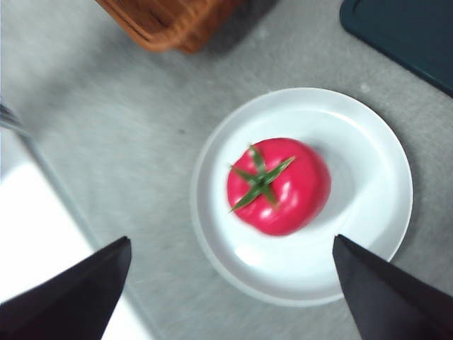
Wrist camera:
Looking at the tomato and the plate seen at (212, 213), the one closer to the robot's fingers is the tomato.
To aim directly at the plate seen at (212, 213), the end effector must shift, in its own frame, down.
